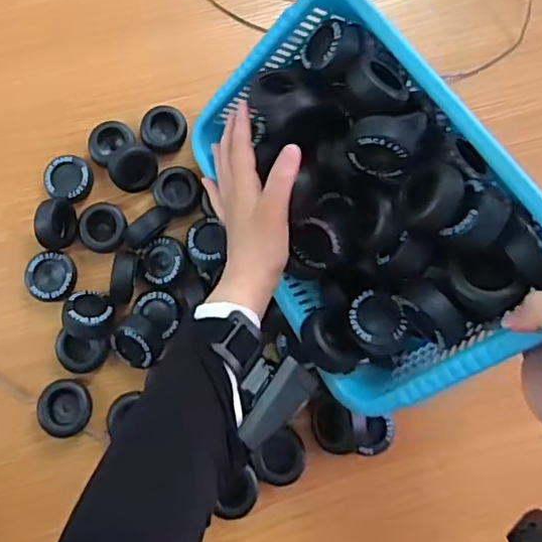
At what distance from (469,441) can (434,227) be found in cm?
27.7

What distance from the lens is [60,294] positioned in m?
0.573

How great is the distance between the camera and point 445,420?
63.6 cm

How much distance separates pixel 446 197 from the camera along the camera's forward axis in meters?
0.424

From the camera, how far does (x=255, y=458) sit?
0.592 metres

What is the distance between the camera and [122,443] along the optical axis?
39.4 cm

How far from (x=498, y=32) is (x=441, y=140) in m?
0.333

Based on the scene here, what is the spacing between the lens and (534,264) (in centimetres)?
42.8

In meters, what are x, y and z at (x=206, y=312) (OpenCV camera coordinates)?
(-0.052, 0.026, 0.441)

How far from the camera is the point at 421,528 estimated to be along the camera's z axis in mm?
637

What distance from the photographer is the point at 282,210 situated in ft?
1.462

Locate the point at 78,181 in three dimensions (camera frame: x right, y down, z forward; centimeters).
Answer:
(-20.6, -9.6, 58.4)

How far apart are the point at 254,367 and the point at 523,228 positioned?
20.9cm

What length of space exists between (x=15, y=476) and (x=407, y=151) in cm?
46.6

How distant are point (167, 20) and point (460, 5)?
36.3cm

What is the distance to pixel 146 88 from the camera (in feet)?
2.025

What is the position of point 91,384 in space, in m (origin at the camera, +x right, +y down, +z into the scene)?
(-0.182, 0.106, 0.589)
